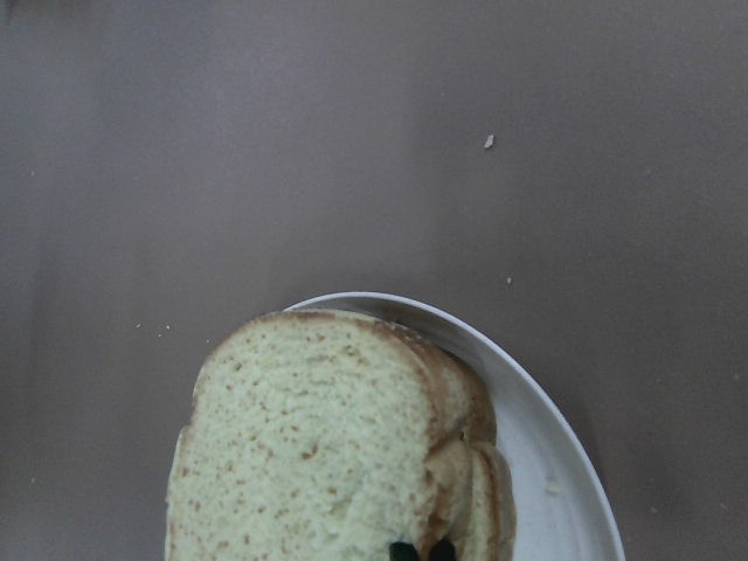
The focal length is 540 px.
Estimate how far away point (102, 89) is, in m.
0.395
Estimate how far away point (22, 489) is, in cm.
39.4
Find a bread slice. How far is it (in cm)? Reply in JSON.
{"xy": [339, 438], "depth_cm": 15.0}
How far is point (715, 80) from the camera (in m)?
0.185
